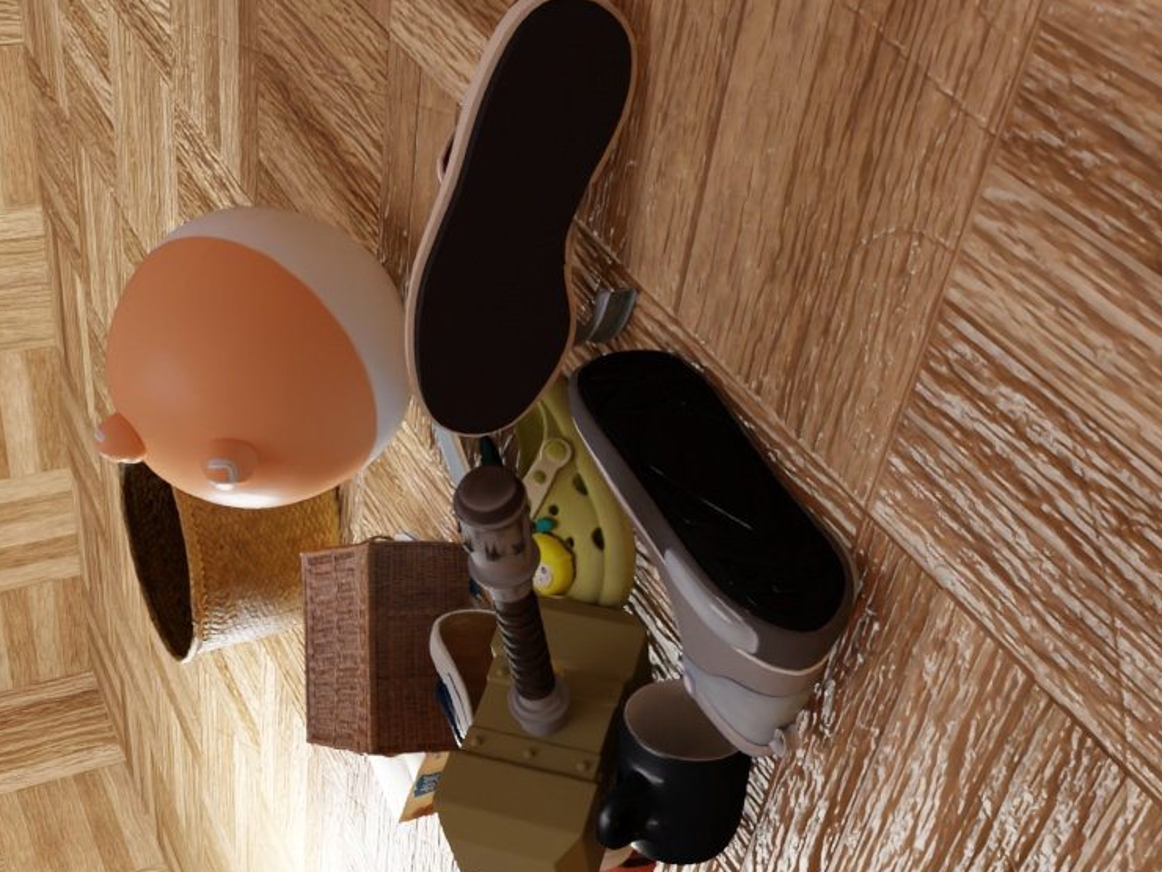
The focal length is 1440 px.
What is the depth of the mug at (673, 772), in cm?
92.7
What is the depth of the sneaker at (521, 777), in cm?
112.2
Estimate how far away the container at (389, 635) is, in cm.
128.8
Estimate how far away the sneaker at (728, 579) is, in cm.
88.2
